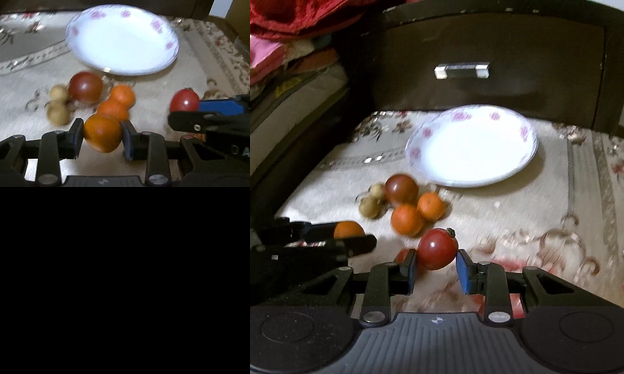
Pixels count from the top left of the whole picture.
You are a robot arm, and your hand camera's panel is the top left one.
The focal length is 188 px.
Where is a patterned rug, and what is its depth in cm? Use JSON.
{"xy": [0, 107], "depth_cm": 21.6}
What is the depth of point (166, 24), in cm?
31.2
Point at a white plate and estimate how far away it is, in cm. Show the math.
Pixel: (124, 42)
Opposite edges: (65, 31), (179, 49)
Span in pixels = sqrt((179 - 65)^2 + (49 - 31)^2) = 115 px
Real span: about 17.7 cm
Depth = focal length * real span / span in pixels = 188 * 17.7 / 115 = 28.9 cm
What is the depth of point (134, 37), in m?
0.323
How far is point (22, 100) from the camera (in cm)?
22.7
